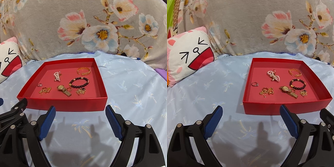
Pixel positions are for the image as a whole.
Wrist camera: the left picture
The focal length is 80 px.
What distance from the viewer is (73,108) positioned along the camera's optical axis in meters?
0.179

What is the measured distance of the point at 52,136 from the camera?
5.24 inches

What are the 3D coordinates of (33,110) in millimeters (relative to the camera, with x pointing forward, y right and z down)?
(186, -143, 78)

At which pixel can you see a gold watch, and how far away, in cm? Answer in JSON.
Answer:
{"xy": [64, 90], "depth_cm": 24.7}

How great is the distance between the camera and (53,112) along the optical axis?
98 millimetres

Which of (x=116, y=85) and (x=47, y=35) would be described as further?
(x=47, y=35)

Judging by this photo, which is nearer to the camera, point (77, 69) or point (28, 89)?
point (28, 89)

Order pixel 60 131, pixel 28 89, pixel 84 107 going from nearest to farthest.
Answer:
pixel 60 131 < pixel 84 107 < pixel 28 89

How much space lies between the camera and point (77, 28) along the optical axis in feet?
1.220

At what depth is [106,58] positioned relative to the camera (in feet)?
1.319

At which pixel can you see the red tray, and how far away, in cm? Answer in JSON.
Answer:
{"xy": [67, 104], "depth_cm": 17.2}

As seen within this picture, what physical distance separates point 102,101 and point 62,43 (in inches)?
17.51

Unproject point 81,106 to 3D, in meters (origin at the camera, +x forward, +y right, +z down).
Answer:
(0.174, -0.004, 0.051)

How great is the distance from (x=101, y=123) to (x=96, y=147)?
57 mm

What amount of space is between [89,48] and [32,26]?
1.374 feet

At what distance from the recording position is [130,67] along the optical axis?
0.340m

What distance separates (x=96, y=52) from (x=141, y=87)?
12.64 inches

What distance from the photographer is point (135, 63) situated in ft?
1.170

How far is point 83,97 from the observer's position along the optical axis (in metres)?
0.229
